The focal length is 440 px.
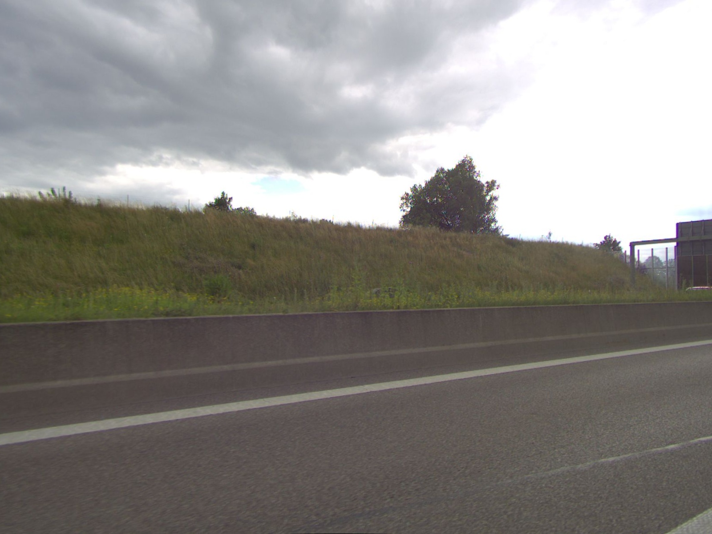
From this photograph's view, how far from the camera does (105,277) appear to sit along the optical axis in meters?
30.0

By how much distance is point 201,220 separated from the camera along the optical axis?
4053 cm

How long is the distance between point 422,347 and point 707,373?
4336 mm

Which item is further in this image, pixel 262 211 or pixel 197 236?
pixel 262 211

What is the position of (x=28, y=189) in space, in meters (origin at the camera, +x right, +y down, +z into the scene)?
(-27.46, -6.26, 35.90)

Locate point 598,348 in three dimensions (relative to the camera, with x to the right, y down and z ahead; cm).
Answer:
(496, 161, 913)

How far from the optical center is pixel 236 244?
1582 inches

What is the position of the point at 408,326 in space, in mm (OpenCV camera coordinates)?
(849, 929, 7171)

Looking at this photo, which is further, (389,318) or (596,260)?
(596,260)

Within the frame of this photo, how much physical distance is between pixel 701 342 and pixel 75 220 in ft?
127

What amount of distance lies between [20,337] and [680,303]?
14.6 metres

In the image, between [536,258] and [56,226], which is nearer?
[56,226]

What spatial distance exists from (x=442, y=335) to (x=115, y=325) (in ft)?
16.4

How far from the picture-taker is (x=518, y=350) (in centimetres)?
838

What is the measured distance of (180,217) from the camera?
1598 inches

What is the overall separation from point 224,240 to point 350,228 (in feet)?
51.8

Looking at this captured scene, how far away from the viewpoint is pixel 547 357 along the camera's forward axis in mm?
7976

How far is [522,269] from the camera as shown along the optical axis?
5633 centimetres

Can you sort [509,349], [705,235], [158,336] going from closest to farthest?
[158,336], [509,349], [705,235]

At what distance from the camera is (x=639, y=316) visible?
11054 mm

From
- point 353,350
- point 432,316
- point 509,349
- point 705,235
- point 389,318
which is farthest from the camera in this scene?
point 705,235

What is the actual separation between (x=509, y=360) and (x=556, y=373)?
3.09 feet

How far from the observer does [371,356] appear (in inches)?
262
